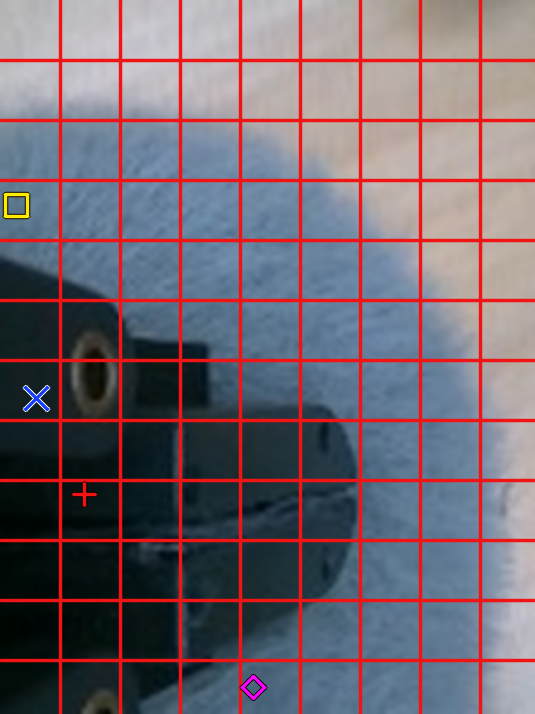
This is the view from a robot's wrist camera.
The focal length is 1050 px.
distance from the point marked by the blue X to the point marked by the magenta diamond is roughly 46 mm
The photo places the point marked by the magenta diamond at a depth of 99 mm.
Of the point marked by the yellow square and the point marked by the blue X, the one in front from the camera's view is the point marked by the blue X.
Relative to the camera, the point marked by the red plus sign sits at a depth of 78 mm.
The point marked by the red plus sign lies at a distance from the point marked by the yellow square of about 30 mm.
